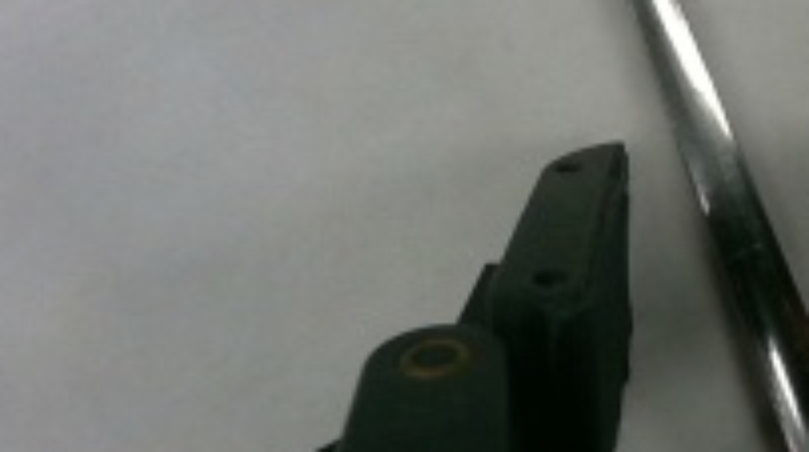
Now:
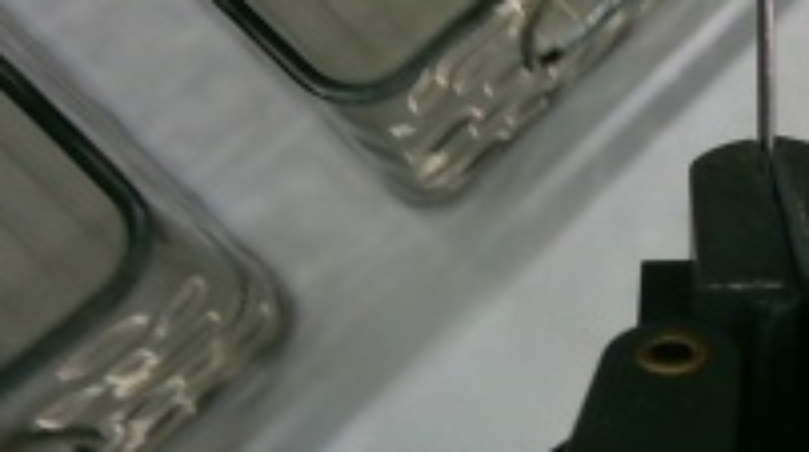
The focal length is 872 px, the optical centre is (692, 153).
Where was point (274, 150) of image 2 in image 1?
out of view
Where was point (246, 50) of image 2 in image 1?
out of view
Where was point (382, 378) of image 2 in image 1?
out of view
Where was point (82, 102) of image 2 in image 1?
out of view
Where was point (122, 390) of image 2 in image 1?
out of view
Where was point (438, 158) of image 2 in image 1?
out of view
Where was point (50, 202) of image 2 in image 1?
out of view
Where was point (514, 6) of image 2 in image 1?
out of view
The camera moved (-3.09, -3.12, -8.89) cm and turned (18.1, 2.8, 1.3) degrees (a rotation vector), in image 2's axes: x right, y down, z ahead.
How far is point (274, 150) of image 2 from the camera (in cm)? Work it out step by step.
Match in image 1: out of view, so can't triangulate
Depth by eye ≈ 19.7 cm
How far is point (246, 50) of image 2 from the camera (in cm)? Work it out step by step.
Match in image 1: out of view, so can't triangulate
Depth by eye ≈ 20.3 cm
